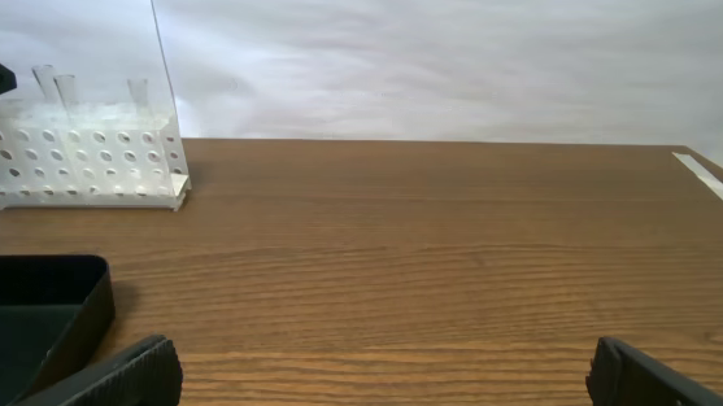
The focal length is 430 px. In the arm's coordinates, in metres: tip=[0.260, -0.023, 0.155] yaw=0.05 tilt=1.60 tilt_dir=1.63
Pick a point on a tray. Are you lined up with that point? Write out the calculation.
Tray: pixel (29, 318)
Spot straight below the gripper: below the picture
Offset right in the picture ≈ -0.263 m
Offset up in the picture ≈ 0.138 m
Picture right, in the arm's axes = (cos(yaw), sin(yaw)) = (cos(0.05), sin(0.05)) = (0.999, 0.050)
Picture up, in the arm's axes = (-sin(yaw), cos(yaw)) = (-0.050, 0.999)
Move = offset right × picture right + offset up × picture up = -0.263 × (0.999, 0.050) + 0.138 × (-0.050, 0.999) = (-0.270, 0.125) m
New position = tip + move = (0.260, -0.023) + (-0.270, 0.125) = (-0.010, 0.102) m
Length of the move = √((-0.270)² + 0.125²) = 0.298 m
Lined up (within 0.02 m)? 0.298 ≥ 0.02, so no
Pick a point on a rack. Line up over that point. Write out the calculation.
Rack: pixel (82, 153)
Spot straight below the gripper: below the picture
Offset right in the picture ≈ -0.299 m
Offset up in the picture ≈ 0.282 m
Picture right, in the arm's axes = (cos(yaw), sin(yaw)) = (cos(0.05), sin(0.05)) = (0.999, 0.050)
Picture up, in the arm's axes = (-sin(yaw), cos(yaw)) = (-0.050, 0.999)
Move = offset right × picture right + offset up × picture up = -0.299 × (0.999, 0.050) + 0.282 × (-0.050, 0.999) = (-0.313, 0.267) m
New position = tip + move = (0.260, -0.023) + (-0.313, 0.267) = (-0.053, 0.244) m
Length of the move = √((-0.313)² + 0.267²) = 0.411 m
Lined up before the move (within 0.02 m)? 0.411 ≥ 0.02, so no
